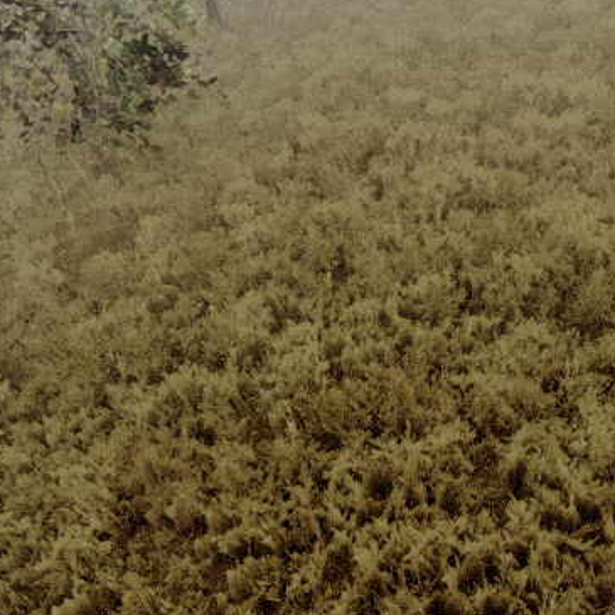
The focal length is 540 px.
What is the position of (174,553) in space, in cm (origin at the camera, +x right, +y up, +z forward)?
(-105, -192, 424)

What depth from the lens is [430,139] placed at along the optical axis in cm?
762

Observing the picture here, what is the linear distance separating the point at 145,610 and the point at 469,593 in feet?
7.19

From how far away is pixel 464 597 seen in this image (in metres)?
3.37

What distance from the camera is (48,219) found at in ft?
25.3

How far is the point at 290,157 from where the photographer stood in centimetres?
876

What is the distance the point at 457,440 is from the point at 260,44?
36.0 feet

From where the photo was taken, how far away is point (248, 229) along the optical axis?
21.7 feet

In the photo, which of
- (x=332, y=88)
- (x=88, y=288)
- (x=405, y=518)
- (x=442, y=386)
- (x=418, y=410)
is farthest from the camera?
(x=332, y=88)

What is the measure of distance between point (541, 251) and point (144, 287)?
4456 millimetres

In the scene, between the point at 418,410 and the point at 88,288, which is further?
the point at 88,288

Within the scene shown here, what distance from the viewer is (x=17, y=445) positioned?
495 cm

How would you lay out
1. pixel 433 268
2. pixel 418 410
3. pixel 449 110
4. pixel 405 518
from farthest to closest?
pixel 449 110, pixel 433 268, pixel 418 410, pixel 405 518

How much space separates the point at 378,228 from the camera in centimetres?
638

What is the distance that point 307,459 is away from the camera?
445 centimetres

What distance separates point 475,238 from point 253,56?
894 cm

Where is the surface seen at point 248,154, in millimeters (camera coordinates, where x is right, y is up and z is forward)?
(-985, 2562, 8898)

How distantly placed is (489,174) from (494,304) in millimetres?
1854

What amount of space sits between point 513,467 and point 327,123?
5949 millimetres

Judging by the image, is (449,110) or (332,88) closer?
(449,110)

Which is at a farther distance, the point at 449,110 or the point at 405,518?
the point at 449,110

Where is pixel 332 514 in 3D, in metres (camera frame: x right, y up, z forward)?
(0.18, -1.51, 3.97)

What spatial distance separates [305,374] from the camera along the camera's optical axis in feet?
16.1
